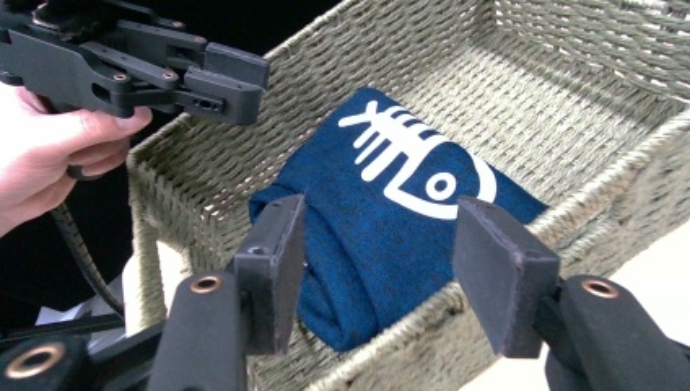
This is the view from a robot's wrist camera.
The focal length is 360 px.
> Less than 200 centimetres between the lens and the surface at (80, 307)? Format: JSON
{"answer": true}
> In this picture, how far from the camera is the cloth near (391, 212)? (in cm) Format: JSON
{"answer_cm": 24.8}
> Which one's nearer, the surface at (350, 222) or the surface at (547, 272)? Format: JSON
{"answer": "surface at (547, 272)"}
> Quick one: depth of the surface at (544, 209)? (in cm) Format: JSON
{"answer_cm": 21.0}
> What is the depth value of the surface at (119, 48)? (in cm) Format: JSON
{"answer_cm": 20.8}
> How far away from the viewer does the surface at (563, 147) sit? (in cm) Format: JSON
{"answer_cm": 27.6}
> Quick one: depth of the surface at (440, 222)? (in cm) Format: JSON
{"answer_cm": 23.1}
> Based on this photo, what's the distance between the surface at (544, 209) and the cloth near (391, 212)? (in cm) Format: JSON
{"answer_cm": 9.4}
